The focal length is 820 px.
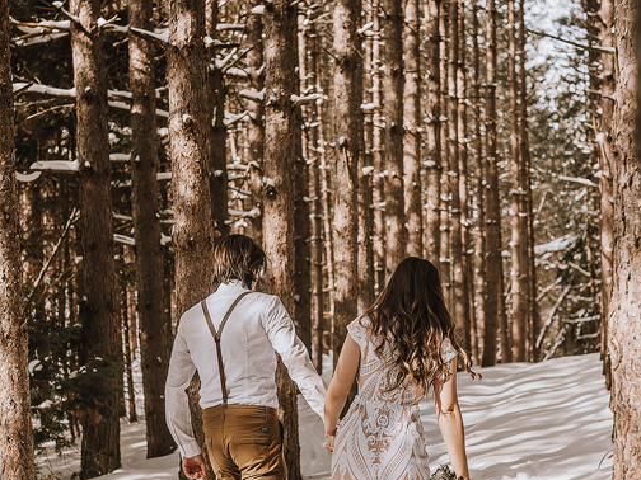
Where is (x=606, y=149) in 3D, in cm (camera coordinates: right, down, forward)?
(113, -36, 332)

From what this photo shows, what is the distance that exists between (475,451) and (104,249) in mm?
5810

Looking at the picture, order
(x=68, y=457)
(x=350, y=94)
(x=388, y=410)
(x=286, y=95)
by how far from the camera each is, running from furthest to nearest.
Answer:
1. (x=68, y=457)
2. (x=350, y=94)
3. (x=286, y=95)
4. (x=388, y=410)

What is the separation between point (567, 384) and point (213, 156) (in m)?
8.75

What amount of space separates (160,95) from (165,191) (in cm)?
321

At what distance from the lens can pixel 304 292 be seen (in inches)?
566

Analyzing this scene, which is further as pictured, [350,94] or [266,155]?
[350,94]

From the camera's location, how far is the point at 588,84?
21395 mm

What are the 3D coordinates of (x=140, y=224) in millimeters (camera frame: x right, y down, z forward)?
(-2531, -215, 11609)

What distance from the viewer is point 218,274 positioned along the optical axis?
4804mm

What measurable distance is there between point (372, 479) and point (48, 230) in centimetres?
1841

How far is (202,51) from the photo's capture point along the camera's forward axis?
23.0 ft

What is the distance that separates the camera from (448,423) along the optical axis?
4311 millimetres

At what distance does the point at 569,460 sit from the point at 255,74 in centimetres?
754

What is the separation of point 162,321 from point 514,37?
52.8ft

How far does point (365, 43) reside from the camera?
20.7 meters

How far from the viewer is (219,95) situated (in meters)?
13.8

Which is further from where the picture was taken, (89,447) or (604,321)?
(604,321)

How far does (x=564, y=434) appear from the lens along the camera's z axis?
34.0 ft

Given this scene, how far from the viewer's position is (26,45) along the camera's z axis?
12.8 m

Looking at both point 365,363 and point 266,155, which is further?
point 266,155

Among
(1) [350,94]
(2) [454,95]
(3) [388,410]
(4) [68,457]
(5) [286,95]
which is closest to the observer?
(3) [388,410]

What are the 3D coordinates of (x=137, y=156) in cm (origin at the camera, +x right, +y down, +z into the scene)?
(-247, -112, 1126)
